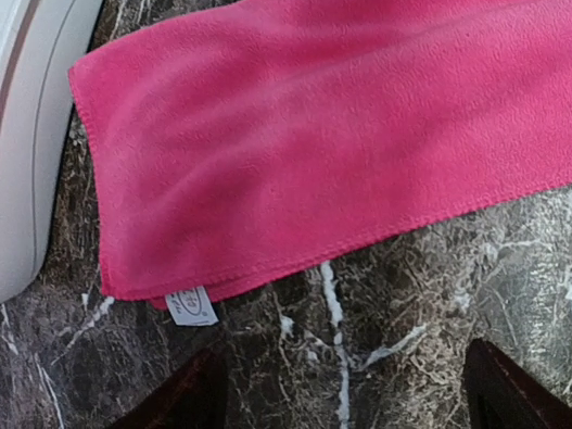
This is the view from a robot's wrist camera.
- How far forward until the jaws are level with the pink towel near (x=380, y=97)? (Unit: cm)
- 8.6 cm
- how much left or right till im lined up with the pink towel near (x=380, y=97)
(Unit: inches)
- 0.6 in to the right
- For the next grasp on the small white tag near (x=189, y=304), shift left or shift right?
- Left
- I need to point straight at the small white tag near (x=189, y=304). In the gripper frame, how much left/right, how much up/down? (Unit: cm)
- 7.7 cm to the left, 4.3 cm down
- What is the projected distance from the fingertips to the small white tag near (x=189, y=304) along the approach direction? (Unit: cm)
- 6.3 cm
